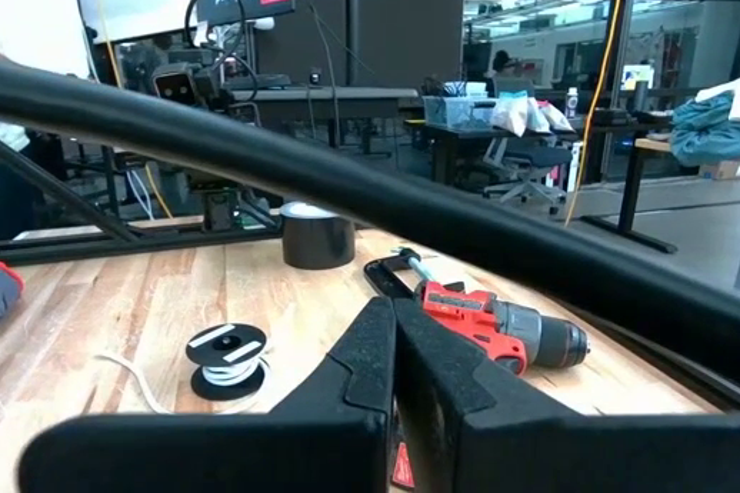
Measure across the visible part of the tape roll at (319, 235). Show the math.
Physical span ≈ 9.7 cm
Opposite edges: (283, 235), (353, 235)
Apparent span = 353 - 283 = 70 px
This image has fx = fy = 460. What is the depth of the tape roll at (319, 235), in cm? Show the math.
Distance = focal length * physical span / apparent span = 460 * 9.7 / 70 = 63.7 cm
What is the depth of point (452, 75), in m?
3.578
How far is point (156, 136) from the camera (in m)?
0.059
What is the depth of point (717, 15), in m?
4.321
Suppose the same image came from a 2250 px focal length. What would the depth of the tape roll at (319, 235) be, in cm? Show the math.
Distance = focal length * physical span / apparent span = 2250 * 9.7 / 70 = 311.8 cm
